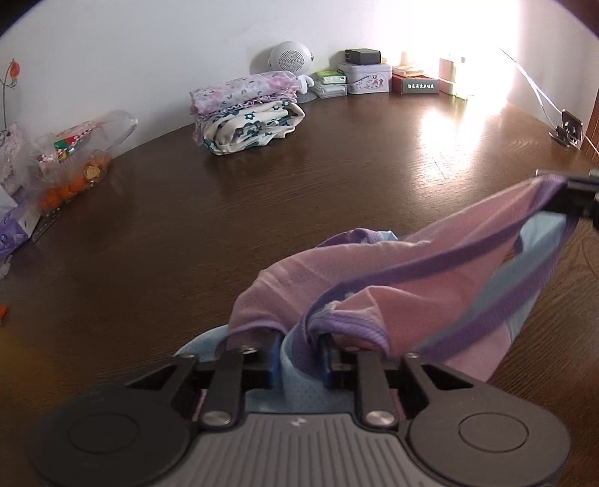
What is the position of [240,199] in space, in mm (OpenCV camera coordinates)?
(-65, -78, 299)

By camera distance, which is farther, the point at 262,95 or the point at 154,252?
the point at 262,95

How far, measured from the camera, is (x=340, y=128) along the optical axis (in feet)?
1.261

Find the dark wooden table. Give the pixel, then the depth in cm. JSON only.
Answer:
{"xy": [168, 224], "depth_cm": 29.3}

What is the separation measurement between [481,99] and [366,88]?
30.1 cm

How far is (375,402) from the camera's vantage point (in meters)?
0.065

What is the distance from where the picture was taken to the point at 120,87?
1.335ft

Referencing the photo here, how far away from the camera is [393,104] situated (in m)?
0.440

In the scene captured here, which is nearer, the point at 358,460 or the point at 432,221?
the point at 358,460

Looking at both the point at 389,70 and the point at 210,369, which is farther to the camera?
the point at 389,70

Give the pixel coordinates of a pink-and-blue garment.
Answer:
(393, 270)

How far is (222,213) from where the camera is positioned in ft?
0.943

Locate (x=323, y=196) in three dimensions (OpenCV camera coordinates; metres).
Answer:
(0.025, -0.075, 0.280)

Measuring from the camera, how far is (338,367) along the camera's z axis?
98 millimetres

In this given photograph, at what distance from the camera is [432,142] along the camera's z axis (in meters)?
0.334

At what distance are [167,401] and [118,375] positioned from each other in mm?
176

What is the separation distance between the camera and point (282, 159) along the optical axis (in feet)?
1.125

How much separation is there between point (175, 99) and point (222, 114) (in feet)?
0.834

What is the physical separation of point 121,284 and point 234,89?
0.927 feet
